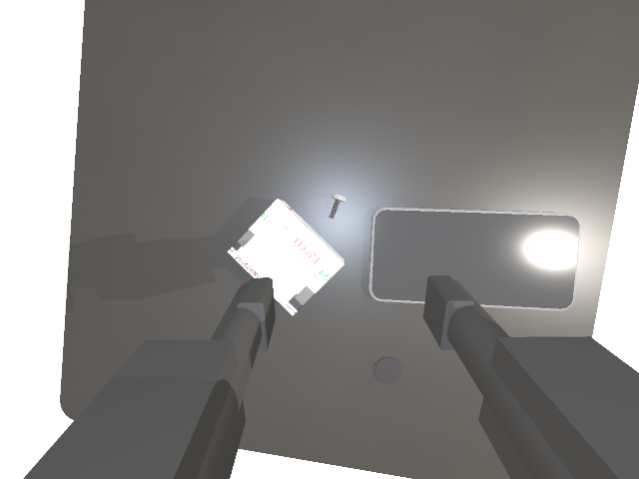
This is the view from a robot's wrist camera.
Depth reading at the surface at (24, 266)? -> Around 26.5cm
what depth is the box @ (287, 255) at -> Around 21.7cm
The phone @ (475, 255) — depth? -> Around 22.8cm
Is it the surface at (534, 276) or the surface at (106, 339) that's closer to the camera? -> The surface at (534, 276)
What's the range from the camera to the bolt @ (336, 204)? -> Around 23.4cm
I'd like the distance from the camera to the surface at (334, 156). -> Around 23.9cm
